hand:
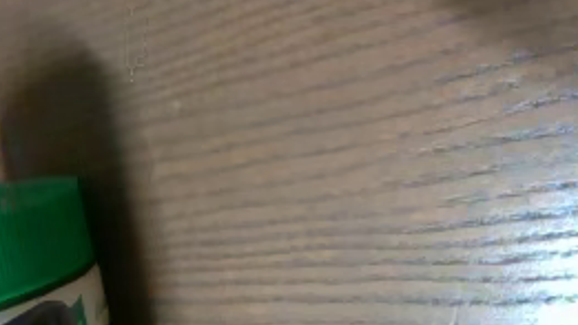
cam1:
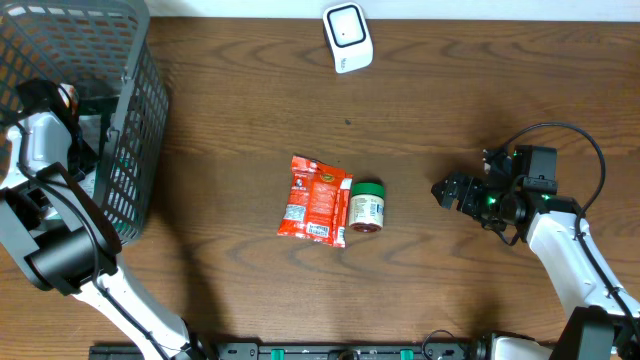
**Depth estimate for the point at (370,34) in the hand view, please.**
Approximately 159mm

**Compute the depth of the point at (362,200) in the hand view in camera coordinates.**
Approximately 172mm

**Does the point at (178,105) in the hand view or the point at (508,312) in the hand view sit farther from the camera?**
The point at (178,105) in the hand view

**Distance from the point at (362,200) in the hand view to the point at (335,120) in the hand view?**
Approximately 20mm

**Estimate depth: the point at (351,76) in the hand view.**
Approximately 165mm

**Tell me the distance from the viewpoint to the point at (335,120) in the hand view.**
Approximately 171mm

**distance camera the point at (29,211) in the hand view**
Approximately 200mm

